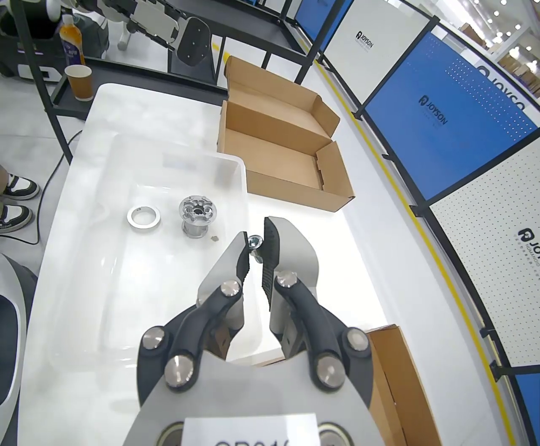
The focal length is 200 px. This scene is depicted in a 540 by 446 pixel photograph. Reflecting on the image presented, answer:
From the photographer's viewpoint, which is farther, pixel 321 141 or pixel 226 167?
pixel 321 141

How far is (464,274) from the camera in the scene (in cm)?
153.8

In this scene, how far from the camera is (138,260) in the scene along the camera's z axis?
0.964 ft

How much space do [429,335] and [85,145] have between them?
5.815 feet

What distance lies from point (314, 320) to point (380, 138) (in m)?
2.67

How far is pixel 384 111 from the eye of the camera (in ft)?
7.00

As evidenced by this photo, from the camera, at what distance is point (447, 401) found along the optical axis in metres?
0.97

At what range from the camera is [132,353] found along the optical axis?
0.791 ft

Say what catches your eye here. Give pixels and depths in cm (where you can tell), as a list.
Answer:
- small screw (255,242): 11.8 cm
- flanged hub (194,211): 31.1 cm
- ring (144,217)
- clear bin (228,163)

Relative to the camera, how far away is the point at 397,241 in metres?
1.50

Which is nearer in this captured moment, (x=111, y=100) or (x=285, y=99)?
(x=111, y=100)

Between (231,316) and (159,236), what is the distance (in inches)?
11.26

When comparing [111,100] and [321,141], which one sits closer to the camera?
[111,100]

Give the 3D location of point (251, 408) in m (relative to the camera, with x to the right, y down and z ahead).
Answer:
(-0.003, 0.048, 0.051)

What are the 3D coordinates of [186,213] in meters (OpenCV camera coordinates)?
(-0.116, -0.009, 0.301)

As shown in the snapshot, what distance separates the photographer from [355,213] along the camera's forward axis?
150.6cm

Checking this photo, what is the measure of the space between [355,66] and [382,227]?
2.22 m

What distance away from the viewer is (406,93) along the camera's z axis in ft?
6.28
